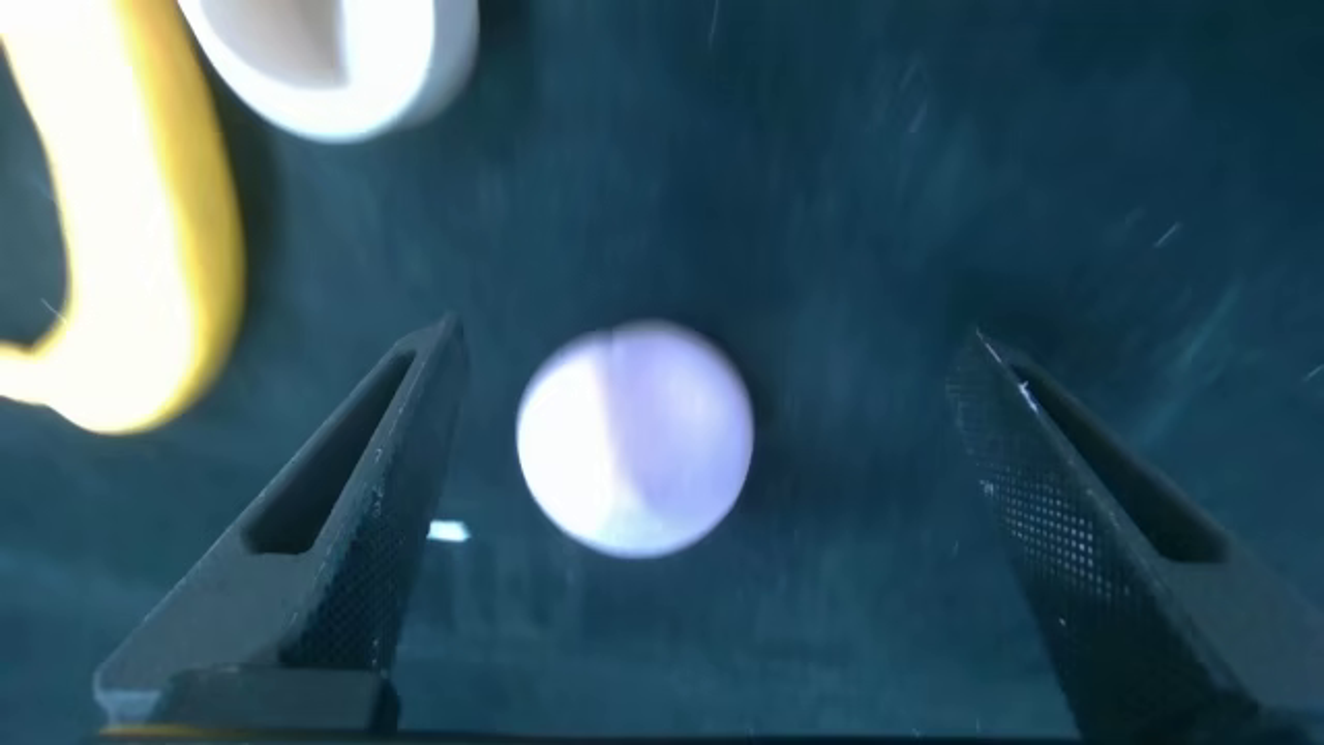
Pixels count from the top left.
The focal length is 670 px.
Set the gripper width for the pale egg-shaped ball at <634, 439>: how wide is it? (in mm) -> about 67 mm
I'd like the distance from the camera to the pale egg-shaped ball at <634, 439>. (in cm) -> about 17.5 cm
